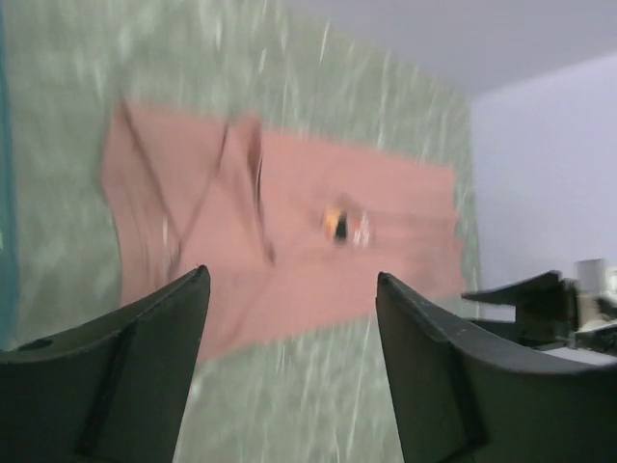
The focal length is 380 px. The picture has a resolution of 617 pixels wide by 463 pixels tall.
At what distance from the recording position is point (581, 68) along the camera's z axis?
736 millimetres

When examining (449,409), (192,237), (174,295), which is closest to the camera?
(449,409)

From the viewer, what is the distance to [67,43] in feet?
0.977

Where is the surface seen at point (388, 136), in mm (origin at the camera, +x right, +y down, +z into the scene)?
(134, -160, 618)

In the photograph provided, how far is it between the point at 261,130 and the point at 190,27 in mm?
124

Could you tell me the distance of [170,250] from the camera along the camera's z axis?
1.144 feet

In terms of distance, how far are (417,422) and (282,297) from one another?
34.9 centimetres

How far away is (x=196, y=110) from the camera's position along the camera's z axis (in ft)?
1.229

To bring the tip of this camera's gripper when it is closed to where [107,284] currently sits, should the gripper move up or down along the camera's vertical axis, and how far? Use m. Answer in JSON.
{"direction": "down", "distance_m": 0.024}

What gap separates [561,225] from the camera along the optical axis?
30.20 inches

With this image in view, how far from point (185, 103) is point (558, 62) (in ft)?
2.414

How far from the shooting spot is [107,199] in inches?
12.33

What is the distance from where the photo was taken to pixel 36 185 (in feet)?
0.913

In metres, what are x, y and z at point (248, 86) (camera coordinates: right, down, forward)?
(-0.066, -0.166, 0.422)

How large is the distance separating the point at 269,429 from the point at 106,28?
0.426 meters

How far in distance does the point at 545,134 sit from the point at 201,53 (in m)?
0.727

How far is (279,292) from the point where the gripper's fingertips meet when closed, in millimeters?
289

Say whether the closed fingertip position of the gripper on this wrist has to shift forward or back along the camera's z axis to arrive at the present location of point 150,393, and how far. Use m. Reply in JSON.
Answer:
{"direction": "back", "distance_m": 0.055}

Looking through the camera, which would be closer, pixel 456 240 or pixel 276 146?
pixel 276 146

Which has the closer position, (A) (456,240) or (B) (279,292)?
(B) (279,292)

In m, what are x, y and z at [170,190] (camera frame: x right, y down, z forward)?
(-0.128, -0.040, 0.351)

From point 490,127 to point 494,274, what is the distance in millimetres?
336

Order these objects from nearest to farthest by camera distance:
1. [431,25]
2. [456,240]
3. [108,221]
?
[108,221]
[431,25]
[456,240]

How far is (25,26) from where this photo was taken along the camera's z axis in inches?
10.99

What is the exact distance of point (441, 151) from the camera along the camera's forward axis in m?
0.748

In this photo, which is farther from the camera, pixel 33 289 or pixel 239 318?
pixel 239 318

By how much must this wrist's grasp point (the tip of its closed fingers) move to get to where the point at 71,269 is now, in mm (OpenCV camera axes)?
(-178, 10, 143)
